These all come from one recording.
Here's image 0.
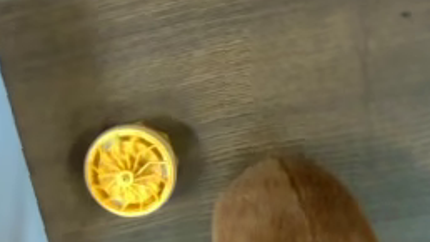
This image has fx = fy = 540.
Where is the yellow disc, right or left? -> left
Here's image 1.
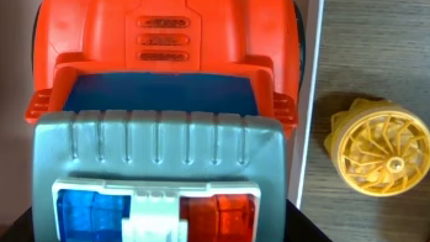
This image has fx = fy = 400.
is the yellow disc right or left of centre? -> right
